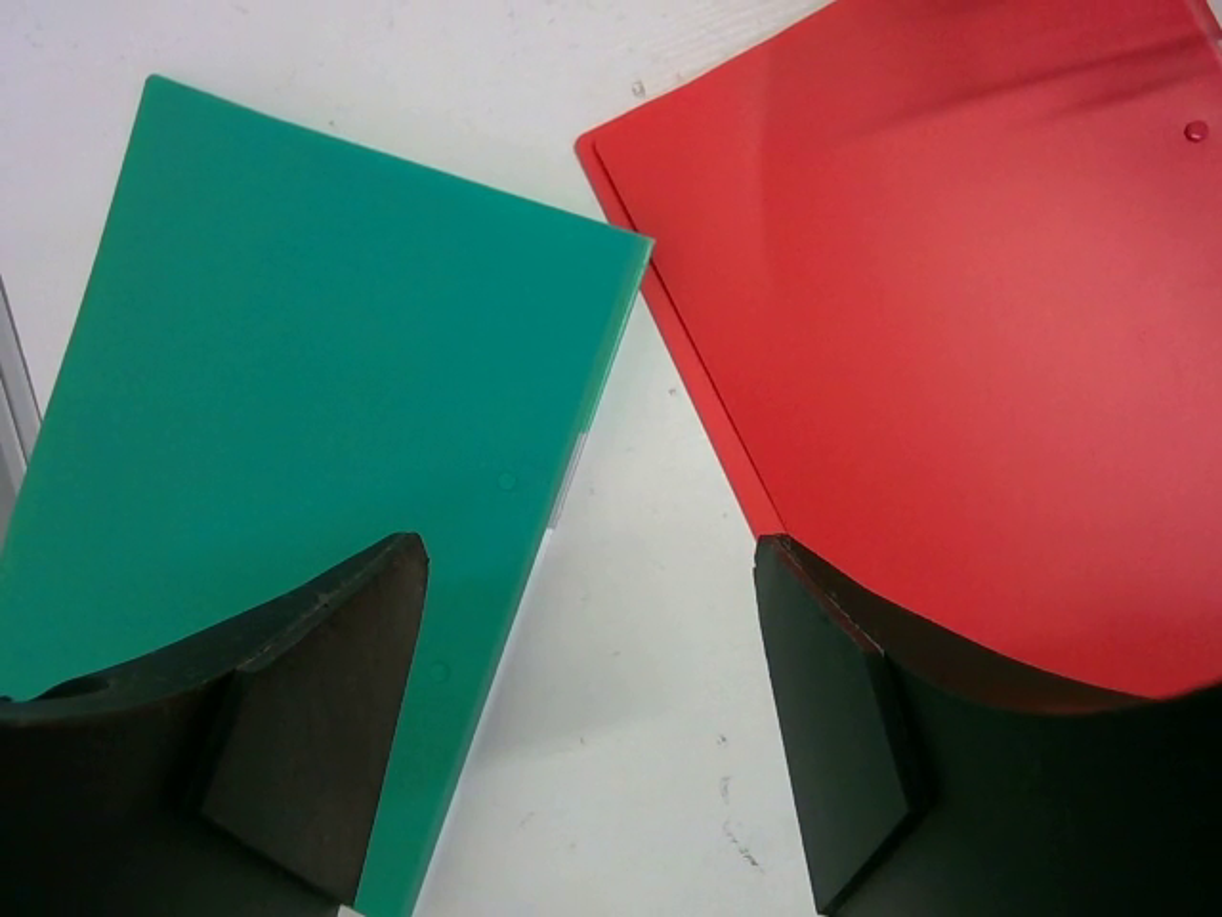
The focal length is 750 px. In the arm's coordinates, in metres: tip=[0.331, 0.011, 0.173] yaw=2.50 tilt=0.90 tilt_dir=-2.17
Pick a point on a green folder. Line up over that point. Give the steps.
Green folder: pixel (340, 344)
Going straight down, the gripper lands at: (629, 512)
Gap right in the picture ≈ -0.122 m
Gap up in the picture ≈ 0.073 m
Picture right, in the arm's axes = (cos(yaw), sin(yaw)) = (cos(2.50), sin(2.50)) = (-0.801, 0.598)
Picture up, in the arm's axes = (-sin(yaw), cos(yaw)) = (-0.598, -0.801)
Move = gap right × picture right + gap up × picture up = -0.122 × (-0.801, 0.598) + 0.073 × (-0.598, -0.801) = (0.054, -0.131) m
Target = tip + move = (0.331, 0.011) + (0.054, -0.131) = (0.385, -0.120) m
Distance to move = √(0.054² + (-0.131)²) = 0.142 m
Lined up already (within 0.02 m)? 0.142 ≥ 0.02, so no
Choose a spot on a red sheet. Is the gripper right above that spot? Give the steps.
Red sheet: pixel (930, 218)
Going straight down, the gripper lands at: (629, 512)
Gap right in the picture ≈ 0.126 m
Gap up in the picture ≈ 0.120 m
Picture right, in the arm's axes = (cos(yaw), sin(yaw)) = (cos(2.50), sin(2.50)) = (-0.801, 0.598)
Picture up, in the arm's axes = (-sin(yaw), cos(yaw)) = (-0.598, -0.801)
Move = gap right × picture right + gap up × picture up = 0.126 × (-0.801, 0.598) + 0.120 × (-0.598, -0.801) = (-0.173, -0.021) m
Target = tip + move = (0.331, 0.011) + (-0.173, -0.021) = (0.158, -0.010) m
Distance to move = √((-0.173)² + (-0.021)²) = 0.174 m
Lined up (within 0.02 m)? 0.174 ≥ 0.02, so no
